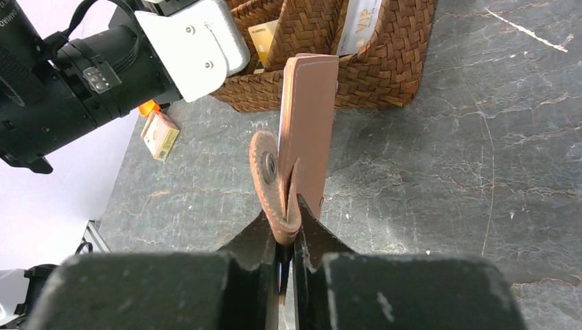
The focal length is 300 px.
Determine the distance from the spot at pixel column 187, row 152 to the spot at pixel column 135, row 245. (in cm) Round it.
Roughly 20 cm

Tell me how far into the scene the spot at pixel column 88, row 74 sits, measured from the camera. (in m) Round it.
Roughly 0.20 m

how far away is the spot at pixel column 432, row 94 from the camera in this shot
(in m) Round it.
Roughly 0.24 m

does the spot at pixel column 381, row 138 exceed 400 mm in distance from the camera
No

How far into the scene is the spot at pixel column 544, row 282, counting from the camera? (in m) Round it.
Roughly 0.17 m

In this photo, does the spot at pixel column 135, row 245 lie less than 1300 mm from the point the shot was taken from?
Yes

